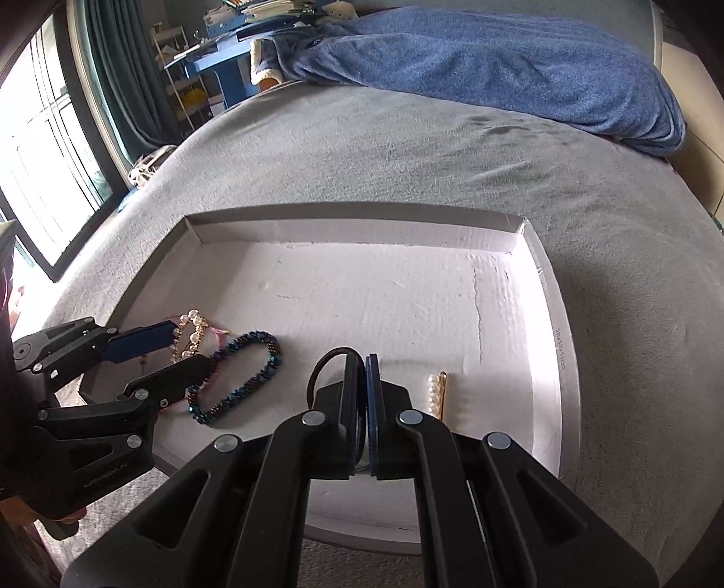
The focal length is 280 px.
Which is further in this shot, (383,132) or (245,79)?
(245,79)

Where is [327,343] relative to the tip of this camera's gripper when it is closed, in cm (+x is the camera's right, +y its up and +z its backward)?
(-1.9, 0.9, -3.3)

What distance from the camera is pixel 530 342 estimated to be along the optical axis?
0.462 ft

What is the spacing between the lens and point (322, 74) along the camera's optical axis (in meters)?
0.628

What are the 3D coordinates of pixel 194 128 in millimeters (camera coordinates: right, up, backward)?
(-1186, 1218, -1478)

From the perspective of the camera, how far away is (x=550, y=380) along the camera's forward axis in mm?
112

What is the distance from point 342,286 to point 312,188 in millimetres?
148

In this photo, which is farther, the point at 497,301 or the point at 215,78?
the point at 215,78

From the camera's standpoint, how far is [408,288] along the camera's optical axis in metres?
0.178

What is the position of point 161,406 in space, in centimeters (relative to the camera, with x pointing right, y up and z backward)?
(-9.8, -5.5, -10.5)

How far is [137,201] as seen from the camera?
1.107ft

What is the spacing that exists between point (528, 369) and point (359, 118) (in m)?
0.469

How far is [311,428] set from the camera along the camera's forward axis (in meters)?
0.071

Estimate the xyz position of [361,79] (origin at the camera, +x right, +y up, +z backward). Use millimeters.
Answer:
(8, 623, -622)

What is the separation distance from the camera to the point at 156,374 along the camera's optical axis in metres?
0.110

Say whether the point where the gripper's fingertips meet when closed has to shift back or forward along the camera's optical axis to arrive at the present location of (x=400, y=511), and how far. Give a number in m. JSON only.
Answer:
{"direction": "back", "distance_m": 0.028}

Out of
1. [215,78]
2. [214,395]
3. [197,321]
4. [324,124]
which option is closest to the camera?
[214,395]

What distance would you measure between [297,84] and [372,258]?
2.507 feet

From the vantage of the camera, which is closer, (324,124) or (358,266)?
(358,266)

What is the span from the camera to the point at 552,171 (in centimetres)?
27.6

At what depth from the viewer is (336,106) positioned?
50.3cm

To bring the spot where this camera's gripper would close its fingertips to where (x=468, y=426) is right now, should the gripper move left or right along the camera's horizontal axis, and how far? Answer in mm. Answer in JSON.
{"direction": "right", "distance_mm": 54}

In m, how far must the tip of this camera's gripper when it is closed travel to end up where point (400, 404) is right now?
0.044

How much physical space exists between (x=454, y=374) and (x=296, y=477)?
0.109 metres

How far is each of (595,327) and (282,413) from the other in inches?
8.42

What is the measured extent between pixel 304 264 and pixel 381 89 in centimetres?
68.8

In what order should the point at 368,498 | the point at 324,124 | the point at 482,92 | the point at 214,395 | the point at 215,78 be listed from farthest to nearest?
the point at 215,78 → the point at 482,92 → the point at 324,124 → the point at 214,395 → the point at 368,498
